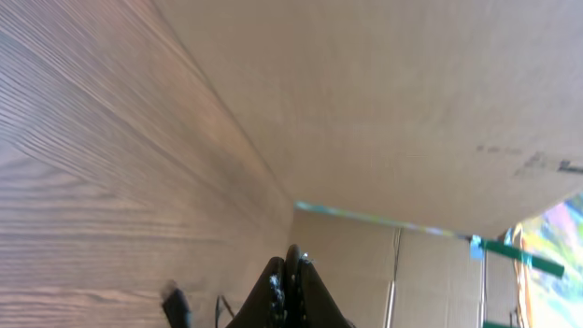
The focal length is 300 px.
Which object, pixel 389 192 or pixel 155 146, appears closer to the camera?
pixel 155 146

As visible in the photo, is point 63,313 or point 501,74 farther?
point 501,74

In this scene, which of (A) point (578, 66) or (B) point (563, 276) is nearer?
(A) point (578, 66)

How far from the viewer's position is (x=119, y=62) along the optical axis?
15.03 inches

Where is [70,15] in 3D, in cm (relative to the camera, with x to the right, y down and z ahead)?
(-23.3, -15.6, 31.9)

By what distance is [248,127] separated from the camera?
728mm

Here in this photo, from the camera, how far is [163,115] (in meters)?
0.473

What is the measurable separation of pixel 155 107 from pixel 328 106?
0.977 feet

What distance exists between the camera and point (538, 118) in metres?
0.472

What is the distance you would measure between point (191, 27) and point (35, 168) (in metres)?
0.280

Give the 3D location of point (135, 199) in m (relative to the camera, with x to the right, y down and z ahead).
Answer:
(-0.226, 0.051, 0.438)

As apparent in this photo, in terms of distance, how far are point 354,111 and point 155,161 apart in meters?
0.355

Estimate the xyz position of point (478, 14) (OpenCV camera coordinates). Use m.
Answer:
(0.210, -0.168, 0.336)

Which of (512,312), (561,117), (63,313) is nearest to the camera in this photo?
(63,313)

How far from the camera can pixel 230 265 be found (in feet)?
2.523

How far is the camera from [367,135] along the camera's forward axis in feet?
2.099

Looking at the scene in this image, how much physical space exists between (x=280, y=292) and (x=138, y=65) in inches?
16.91

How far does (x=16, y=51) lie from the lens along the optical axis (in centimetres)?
27.8

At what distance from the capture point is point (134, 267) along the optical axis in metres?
0.452

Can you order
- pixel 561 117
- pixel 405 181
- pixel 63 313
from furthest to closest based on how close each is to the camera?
pixel 405 181 > pixel 561 117 > pixel 63 313

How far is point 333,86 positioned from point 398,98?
111 millimetres

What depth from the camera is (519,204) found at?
2.612ft

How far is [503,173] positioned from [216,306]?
0.725 m
